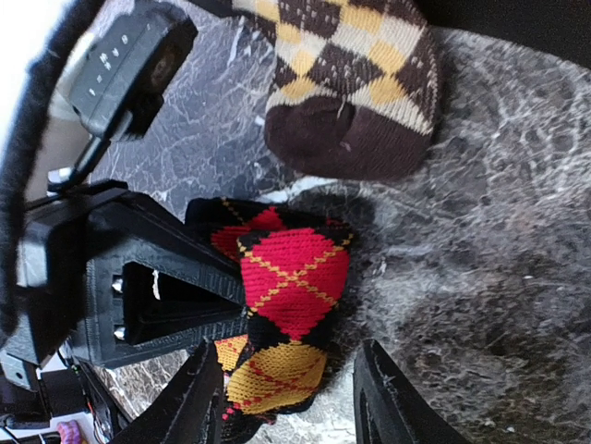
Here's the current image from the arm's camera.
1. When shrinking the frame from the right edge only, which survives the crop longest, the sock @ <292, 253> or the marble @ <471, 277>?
the sock
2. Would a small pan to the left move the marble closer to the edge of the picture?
yes
